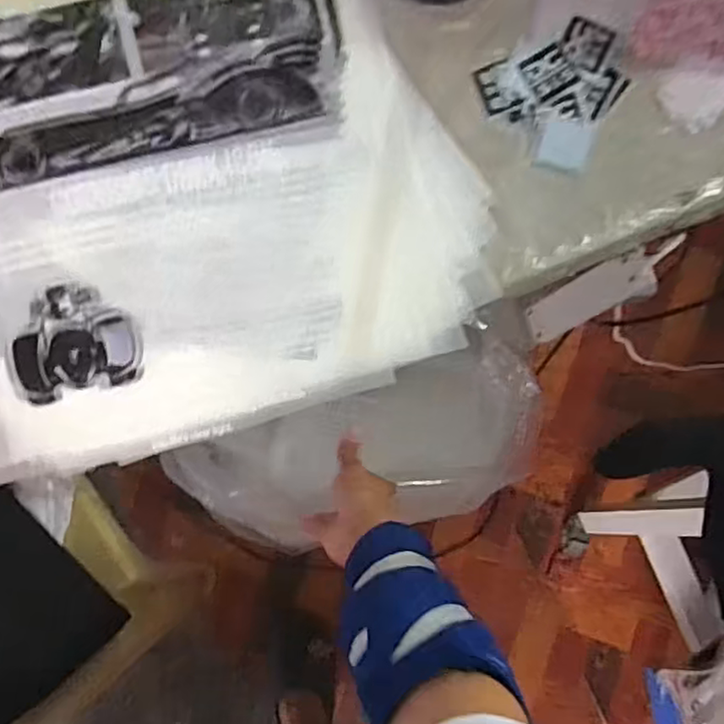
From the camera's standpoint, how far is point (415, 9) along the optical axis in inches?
24.16

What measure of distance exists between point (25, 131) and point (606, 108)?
0.46 meters

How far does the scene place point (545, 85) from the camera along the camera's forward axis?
0.61 m

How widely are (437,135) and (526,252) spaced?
11.7 cm

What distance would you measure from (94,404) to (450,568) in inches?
34.72

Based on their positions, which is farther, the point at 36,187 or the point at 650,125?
the point at 650,125

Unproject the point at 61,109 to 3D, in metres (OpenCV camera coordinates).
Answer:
(-0.233, -0.182, 0.549)

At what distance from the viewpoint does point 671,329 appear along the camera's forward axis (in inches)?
56.42

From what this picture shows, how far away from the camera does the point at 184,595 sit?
1.19 m

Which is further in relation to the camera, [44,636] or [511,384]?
[511,384]

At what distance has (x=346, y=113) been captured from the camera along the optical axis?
571mm

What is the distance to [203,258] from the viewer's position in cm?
53.0

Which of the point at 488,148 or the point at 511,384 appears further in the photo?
the point at 511,384

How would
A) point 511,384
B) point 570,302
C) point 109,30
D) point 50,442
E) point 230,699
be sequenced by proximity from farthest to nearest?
point 230,699, point 511,384, point 570,302, point 109,30, point 50,442

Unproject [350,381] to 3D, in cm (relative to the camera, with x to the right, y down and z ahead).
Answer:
(-1.1, 2.1, 51.8)

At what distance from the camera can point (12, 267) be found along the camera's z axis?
0.52 meters

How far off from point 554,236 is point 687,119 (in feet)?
0.47

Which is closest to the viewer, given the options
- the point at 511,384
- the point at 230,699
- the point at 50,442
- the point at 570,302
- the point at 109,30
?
the point at 50,442

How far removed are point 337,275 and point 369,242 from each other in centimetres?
3.4

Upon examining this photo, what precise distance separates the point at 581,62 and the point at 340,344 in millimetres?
300

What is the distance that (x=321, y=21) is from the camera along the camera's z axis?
1.948 feet

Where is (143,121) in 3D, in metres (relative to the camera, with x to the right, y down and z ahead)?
(-0.171, -0.173, 0.553)

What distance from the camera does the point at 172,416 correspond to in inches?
19.45
